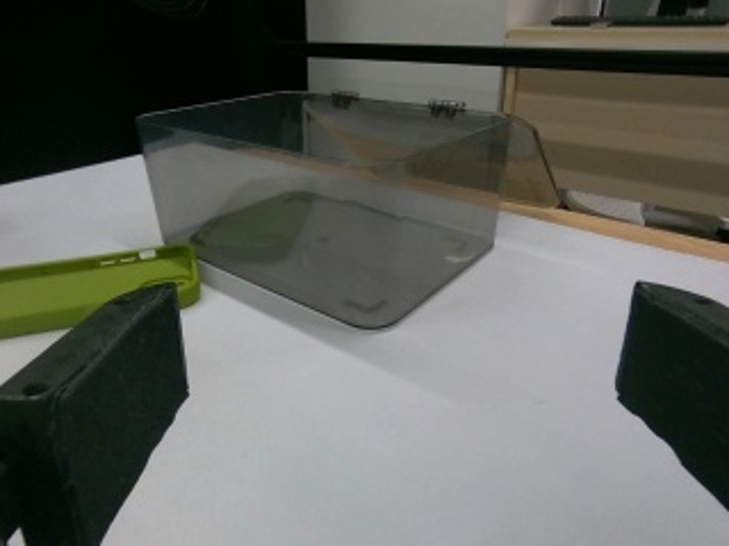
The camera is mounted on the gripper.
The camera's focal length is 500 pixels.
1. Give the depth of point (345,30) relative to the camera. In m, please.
1.504 m
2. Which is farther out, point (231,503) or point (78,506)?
point (231,503)
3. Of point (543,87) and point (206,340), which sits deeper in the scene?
point (543,87)
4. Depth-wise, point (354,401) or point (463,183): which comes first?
point (354,401)
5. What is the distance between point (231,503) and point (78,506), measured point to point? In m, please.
0.134 m
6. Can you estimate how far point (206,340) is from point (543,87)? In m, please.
1.308 m
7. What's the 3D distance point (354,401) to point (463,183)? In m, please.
0.149 m
